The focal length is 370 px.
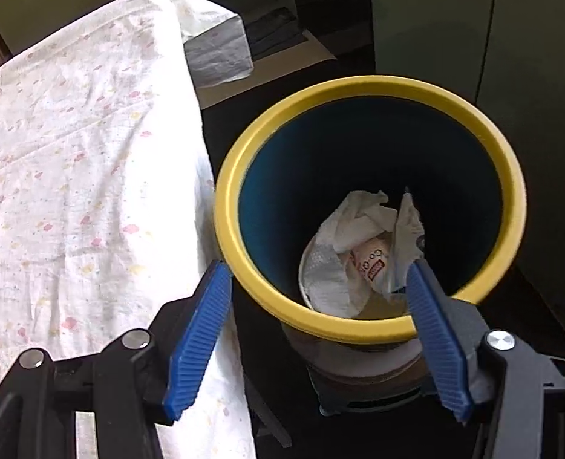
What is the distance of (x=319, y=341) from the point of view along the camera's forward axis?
45.0 centimetres

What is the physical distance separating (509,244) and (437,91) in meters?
0.152

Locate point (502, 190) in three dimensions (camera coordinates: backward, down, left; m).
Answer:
(-0.240, -0.024, -0.162)

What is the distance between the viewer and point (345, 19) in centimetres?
100.0

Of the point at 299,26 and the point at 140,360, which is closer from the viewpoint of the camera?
the point at 140,360

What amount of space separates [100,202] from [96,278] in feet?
0.187

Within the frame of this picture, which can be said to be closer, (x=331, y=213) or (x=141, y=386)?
(x=141, y=386)

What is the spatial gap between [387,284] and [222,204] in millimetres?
186

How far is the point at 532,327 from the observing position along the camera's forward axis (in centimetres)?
70.9

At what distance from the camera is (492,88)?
0.553 metres

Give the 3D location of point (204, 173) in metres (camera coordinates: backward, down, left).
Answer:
(-0.315, -0.047, 0.068)

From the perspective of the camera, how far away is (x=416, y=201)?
0.369 m

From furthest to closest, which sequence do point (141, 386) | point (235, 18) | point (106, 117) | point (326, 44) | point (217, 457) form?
point (326, 44) → point (235, 18) → point (106, 117) → point (217, 457) → point (141, 386)

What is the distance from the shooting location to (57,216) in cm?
24.6

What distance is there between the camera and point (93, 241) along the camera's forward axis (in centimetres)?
22.3

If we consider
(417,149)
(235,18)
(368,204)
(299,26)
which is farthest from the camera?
(299,26)

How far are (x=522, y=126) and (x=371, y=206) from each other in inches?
14.84

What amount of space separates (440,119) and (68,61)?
17.01 inches

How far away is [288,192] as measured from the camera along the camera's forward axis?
0.357m

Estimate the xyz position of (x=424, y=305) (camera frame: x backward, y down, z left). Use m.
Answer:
(-0.099, 0.022, -0.039)

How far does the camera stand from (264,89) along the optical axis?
4.376 ft

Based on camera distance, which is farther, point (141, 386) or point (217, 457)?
point (217, 457)

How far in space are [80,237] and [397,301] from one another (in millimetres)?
284
